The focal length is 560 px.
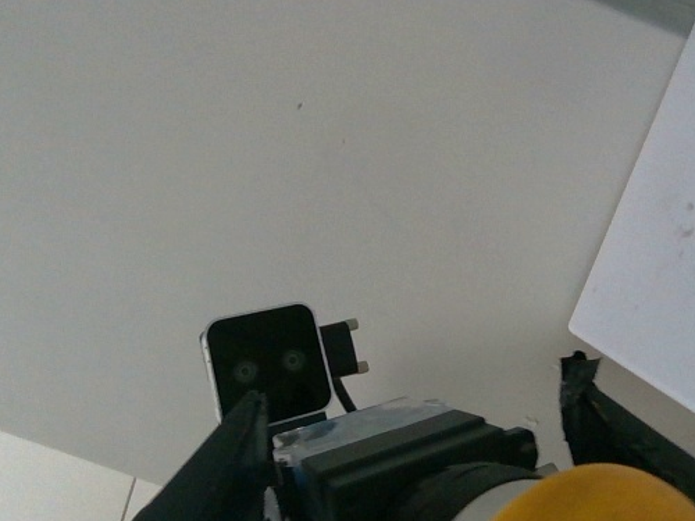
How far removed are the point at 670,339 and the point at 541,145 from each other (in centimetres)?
27.4

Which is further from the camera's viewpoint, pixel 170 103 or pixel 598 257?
pixel 598 257

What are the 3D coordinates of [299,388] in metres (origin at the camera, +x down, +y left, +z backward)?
(0.047, 0.018, -0.203)

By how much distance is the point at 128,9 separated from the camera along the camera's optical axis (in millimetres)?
630

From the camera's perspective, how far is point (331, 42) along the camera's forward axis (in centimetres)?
64.3

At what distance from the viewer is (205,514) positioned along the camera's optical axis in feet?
0.233

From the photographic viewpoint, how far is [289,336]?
0.207 meters

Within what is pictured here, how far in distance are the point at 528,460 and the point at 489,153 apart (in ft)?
2.004

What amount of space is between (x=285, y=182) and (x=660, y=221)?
417mm

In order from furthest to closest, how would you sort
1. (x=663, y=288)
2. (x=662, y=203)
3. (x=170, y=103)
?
(x=170, y=103)
(x=662, y=203)
(x=663, y=288)

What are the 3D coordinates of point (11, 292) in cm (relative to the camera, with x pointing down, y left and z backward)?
(3.8, 40.2, -65.6)

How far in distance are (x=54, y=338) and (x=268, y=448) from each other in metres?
0.645

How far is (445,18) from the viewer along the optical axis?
64.7 centimetres

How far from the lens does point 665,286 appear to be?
543 mm

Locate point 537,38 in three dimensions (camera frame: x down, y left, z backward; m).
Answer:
(-0.262, -0.224, -0.655)

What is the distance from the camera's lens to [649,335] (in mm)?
541

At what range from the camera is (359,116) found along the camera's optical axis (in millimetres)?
653

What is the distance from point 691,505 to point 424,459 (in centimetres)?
3.8

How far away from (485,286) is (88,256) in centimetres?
48.1

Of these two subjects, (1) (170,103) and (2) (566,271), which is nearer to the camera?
(1) (170,103)

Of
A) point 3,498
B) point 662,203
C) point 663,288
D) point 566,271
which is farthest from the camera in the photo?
point 3,498

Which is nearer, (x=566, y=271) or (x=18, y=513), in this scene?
(x=566, y=271)

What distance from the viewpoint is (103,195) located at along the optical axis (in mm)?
649
